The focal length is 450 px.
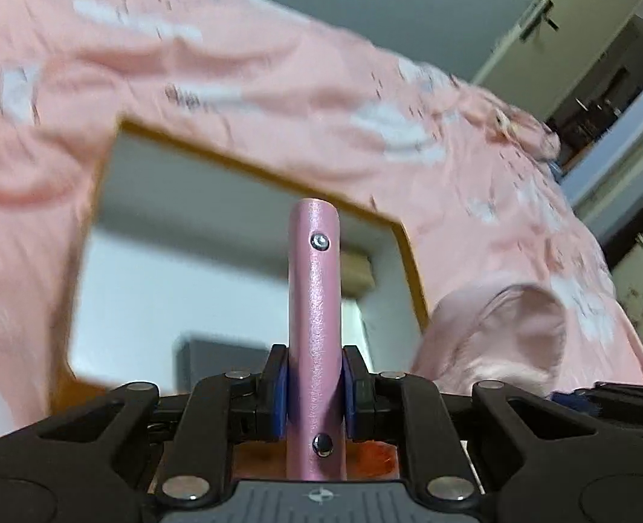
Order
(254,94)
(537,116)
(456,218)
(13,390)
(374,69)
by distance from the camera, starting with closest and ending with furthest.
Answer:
(13,390)
(254,94)
(456,218)
(374,69)
(537,116)

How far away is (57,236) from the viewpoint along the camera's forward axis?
1.033 ft

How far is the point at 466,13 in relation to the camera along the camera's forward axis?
1874 millimetres

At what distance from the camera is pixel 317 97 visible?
2.217 feet

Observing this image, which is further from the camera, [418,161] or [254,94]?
[418,161]

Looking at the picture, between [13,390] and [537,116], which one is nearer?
[13,390]

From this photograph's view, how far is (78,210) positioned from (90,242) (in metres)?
0.032

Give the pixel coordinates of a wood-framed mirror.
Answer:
(228,256)

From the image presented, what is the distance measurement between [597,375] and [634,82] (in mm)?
4840

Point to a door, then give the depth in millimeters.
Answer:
(590, 8), 1715 millimeters

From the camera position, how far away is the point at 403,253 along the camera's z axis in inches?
17.62

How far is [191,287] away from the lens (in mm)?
407

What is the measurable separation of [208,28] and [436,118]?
1.930 ft

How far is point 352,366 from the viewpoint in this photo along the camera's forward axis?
0.126 metres

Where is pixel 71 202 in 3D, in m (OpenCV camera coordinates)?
(-0.225, -0.051, 0.359)

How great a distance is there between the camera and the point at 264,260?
0.477 m

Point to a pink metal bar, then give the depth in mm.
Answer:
(315,305), 135 mm

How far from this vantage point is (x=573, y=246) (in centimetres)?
87.1

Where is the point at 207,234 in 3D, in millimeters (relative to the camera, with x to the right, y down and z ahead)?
(-113, -26, 439)
